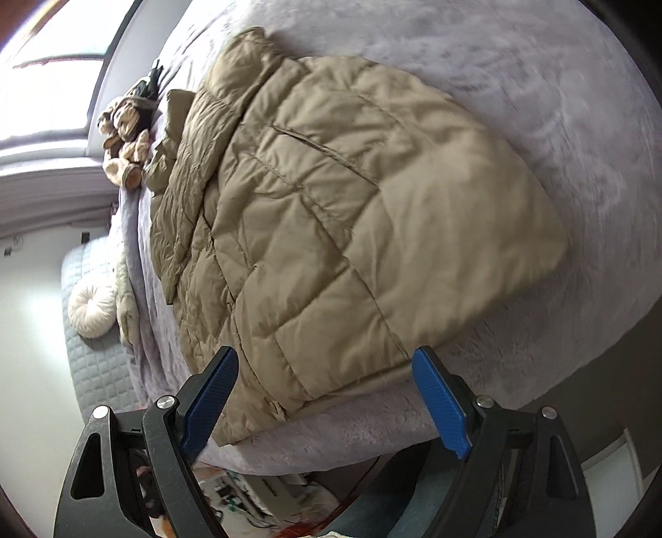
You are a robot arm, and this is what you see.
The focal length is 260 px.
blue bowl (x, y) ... Not in frame.
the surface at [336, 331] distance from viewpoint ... 169 millimeters.
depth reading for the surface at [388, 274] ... 145 millimeters.
